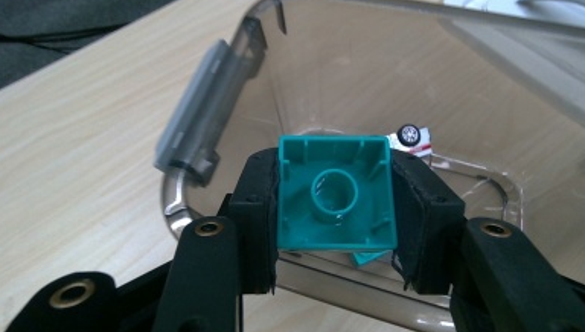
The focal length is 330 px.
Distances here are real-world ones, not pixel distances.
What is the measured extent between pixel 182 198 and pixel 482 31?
0.594 ft

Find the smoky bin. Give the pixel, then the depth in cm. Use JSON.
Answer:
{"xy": [338, 46], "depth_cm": 21.8}

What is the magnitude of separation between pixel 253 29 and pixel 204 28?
0.212m

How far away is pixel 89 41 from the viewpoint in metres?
1.253

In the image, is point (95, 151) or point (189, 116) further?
point (95, 151)

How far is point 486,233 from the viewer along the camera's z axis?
0.067 meters

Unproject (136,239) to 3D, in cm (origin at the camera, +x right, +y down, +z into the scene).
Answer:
(-12.5, 5.9, 26.9)

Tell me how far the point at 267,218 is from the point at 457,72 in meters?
0.192

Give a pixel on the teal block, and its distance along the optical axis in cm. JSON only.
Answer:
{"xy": [334, 194], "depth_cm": 9.8}

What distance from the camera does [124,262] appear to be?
0.262 m

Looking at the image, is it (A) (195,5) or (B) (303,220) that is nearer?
(B) (303,220)

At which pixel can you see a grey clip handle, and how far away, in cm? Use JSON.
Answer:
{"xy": [201, 107], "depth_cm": 16.4}

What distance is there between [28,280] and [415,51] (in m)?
0.330

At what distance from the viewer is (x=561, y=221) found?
0.252 meters

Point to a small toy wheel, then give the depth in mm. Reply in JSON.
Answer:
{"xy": [409, 134], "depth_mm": 239}

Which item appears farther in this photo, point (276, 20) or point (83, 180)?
point (83, 180)

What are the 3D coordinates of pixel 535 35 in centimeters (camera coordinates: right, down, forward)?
(13.0, -7.0, 17.1)

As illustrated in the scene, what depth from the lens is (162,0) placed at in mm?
1325

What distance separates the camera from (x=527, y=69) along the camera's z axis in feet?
0.621

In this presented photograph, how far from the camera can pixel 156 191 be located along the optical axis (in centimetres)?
28.6

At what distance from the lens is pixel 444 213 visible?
0.237ft
